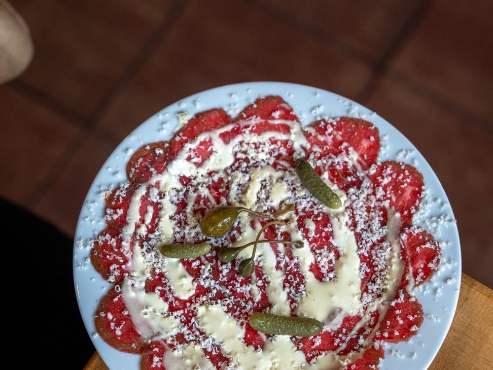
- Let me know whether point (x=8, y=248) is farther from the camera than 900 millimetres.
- No.
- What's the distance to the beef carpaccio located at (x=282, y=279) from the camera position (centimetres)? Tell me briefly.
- The beef carpaccio located at (x=282, y=279) sits 60.8 centimetres from the camera.
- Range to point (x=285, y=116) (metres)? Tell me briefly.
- Looking through the camera, point (x=285, y=116) is about 0.621 metres away.
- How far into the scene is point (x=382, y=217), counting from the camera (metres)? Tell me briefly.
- Along the camera's viewing axis, point (x=382, y=217) is 0.611 metres out.
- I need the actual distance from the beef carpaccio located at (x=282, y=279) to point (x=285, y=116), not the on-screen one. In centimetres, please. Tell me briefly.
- From the beef carpaccio located at (x=282, y=279) to point (x=285, y=116) it is 11.8 centimetres.
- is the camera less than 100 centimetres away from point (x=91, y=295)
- Yes.
